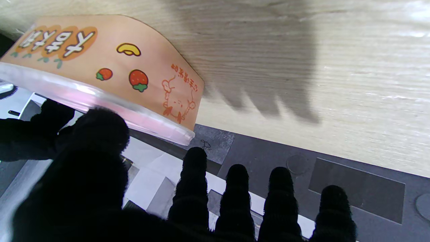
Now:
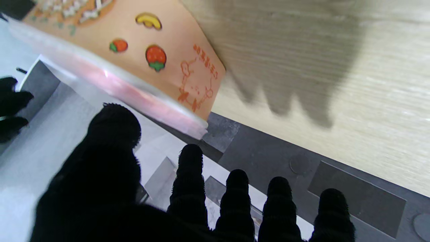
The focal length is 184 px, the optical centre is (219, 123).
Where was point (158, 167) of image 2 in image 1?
[158, 189]
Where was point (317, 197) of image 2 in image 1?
[318, 194]
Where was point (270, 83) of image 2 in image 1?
[247, 87]
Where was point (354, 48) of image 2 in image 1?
[304, 42]
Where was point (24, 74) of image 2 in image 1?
[17, 116]
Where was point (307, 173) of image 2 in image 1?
[305, 173]
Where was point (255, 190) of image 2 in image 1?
[255, 196]
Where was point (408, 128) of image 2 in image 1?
[378, 109]
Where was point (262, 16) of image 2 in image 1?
[222, 27]
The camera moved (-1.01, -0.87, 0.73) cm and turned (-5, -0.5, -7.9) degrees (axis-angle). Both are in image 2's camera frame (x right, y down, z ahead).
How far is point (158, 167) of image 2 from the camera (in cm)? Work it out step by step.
In image 1: (158, 189)
Lens distortion: small
Without the rotation = (158, 189) rotated by (5, 0.5, 7.9) degrees = (154, 163)
Disparity in x = 154 - 158 = -4 px, too small to triangulate
Estimated depth ≈ 40.7 cm
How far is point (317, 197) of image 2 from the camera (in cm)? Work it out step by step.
In image 1: (318, 194)
Lens distortion: small
Without the rotation = (318, 194) rotated by (5, 0.5, 7.9) degrees = (308, 189)
Disparity in x = 308 - 317 = -9 px, too small to triangulate
Estimated depth ≈ 29.5 cm
